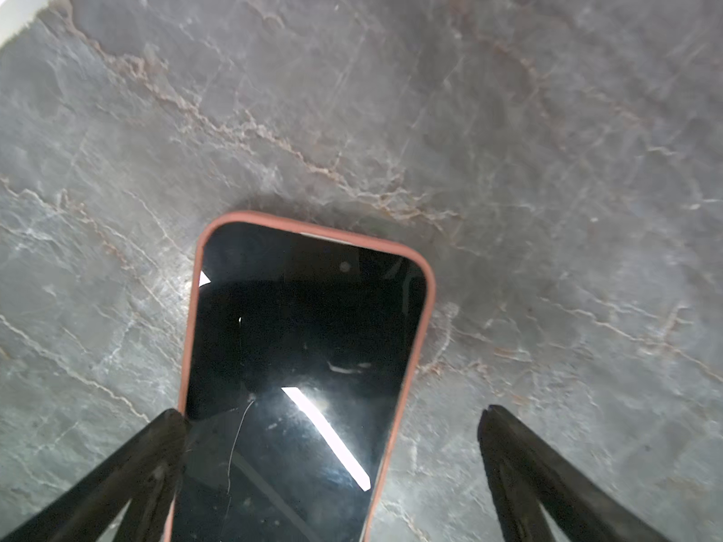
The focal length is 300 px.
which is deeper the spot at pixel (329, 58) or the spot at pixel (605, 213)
the spot at pixel (605, 213)
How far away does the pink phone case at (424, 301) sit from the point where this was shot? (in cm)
10.1 centimetres
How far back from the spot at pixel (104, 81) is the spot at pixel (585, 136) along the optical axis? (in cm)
2.5 centimetres
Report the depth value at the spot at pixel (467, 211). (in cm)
10.6 centimetres
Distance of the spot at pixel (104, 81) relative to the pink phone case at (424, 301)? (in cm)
11.6 centimetres
